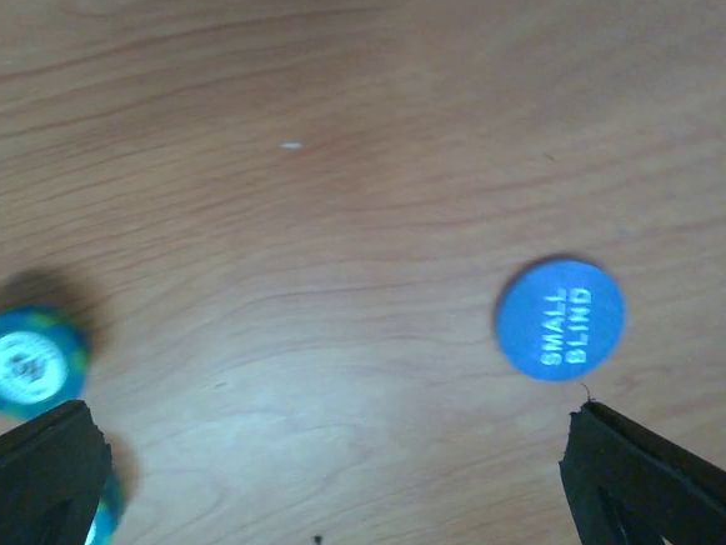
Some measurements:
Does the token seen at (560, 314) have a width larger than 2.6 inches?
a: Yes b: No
b
